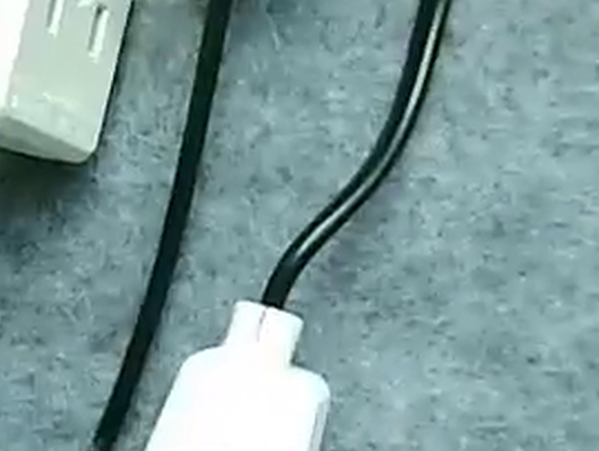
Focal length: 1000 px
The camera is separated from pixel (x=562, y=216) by 14.8cm.
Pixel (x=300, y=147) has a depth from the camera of 15.4cm.
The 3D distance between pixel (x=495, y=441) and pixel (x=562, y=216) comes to 3.3cm.
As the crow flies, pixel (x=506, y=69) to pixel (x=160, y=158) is 5.2cm.
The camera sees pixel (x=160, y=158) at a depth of 15.7cm.
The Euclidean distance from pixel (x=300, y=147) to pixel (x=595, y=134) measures 4.0cm.
